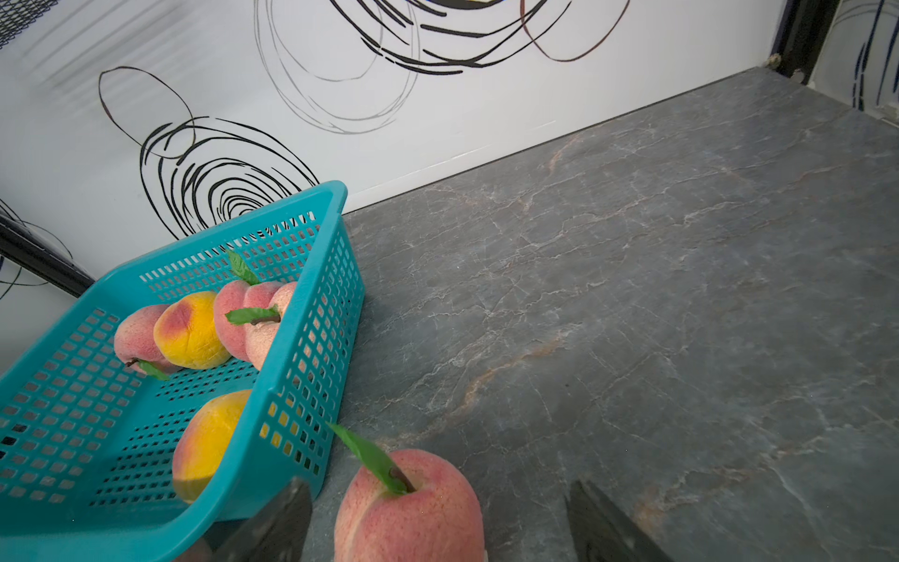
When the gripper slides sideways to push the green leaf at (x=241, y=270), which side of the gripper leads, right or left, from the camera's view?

Left

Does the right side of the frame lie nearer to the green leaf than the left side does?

No

